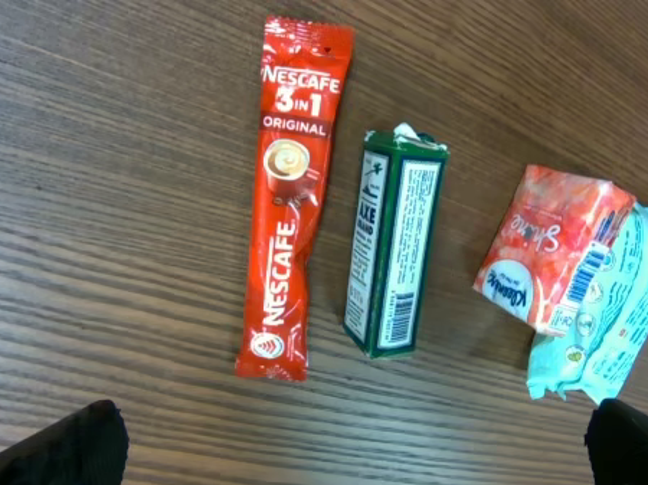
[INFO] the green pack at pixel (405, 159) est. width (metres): 0.033
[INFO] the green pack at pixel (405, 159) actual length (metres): 0.099
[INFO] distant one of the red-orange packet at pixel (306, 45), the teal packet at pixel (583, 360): teal packet
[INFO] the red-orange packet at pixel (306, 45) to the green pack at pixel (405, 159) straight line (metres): 0.057
